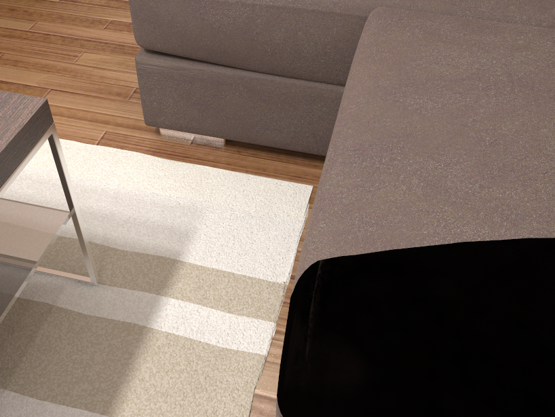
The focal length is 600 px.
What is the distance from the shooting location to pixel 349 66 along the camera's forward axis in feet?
5.13

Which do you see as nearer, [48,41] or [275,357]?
[275,357]

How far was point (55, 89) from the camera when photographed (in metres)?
2.10

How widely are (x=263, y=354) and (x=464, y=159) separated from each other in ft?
2.16

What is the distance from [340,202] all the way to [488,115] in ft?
1.11

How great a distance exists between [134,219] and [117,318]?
12.9 inches

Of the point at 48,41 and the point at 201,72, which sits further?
the point at 48,41

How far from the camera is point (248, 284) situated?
1515mm

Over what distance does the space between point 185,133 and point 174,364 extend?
813 millimetres

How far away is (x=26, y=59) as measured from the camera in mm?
2230

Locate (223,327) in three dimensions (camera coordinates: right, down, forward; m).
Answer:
(-0.13, 0.28, 1.42)

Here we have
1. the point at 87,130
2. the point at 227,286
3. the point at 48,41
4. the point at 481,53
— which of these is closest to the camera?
the point at 481,53

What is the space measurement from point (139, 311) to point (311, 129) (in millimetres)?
709

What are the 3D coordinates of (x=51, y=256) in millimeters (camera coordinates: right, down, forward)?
(-591, 125, 1555)

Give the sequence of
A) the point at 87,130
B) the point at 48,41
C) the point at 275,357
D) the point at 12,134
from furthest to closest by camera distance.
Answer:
1. the point at 48,41
2. the point at 87,130
3. the point at 275,357
4. the point at 12,134

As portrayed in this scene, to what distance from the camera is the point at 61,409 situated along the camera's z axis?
4.14ft

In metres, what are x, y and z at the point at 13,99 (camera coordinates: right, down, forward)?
(-0.49, -0.20, 1.11)

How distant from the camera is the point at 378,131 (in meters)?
1.07

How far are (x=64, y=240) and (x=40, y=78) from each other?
32.6 inches

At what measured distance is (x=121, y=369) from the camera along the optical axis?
1.33 metres

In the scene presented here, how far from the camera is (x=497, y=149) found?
1009 mm

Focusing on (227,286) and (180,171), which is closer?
(227,286)

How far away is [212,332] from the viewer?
1413 mm
